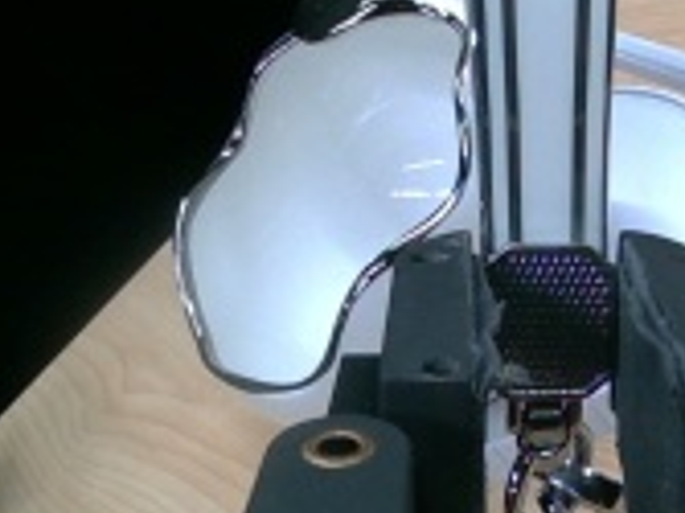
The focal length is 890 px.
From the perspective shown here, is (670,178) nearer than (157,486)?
Yes

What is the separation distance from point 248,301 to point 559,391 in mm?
208

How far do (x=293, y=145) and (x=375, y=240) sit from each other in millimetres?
43

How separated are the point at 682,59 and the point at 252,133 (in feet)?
0.544

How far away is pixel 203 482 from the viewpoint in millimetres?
345

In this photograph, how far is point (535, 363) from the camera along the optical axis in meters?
0.094

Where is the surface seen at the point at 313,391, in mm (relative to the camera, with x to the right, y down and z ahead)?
(-6, 33, 221)

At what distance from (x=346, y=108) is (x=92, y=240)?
70.3 centimetres

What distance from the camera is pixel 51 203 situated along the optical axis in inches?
36.35

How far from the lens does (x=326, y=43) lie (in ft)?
0.786

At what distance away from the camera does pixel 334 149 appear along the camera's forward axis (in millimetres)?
308

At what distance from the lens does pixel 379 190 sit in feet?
1.011

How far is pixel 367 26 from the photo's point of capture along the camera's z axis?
0.769ft

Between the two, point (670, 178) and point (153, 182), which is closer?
point (670, 178)

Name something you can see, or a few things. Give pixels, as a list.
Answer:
- white rack (539, 18)

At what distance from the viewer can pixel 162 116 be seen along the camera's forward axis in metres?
0.987

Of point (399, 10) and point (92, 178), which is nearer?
point (399, 10)

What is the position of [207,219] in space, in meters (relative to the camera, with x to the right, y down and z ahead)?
(-0.042, -0.012, 0.296)
